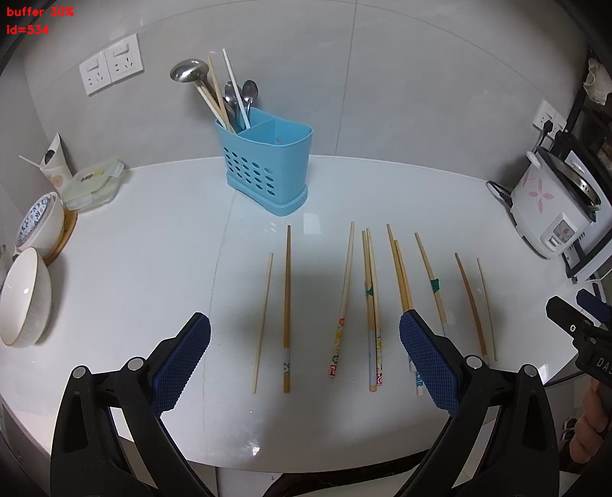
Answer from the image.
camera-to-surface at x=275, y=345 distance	27.1 centimeters
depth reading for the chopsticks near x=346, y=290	31.5 centimeters
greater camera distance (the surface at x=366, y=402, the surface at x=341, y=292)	The surface at x=341, y=292
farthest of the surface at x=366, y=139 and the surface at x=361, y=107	The surface at x=366, y=139
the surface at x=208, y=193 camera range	41.3 centimeters
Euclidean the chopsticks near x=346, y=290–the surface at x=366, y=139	33.1 centimeters
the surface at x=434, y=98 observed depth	34.7 centimeters
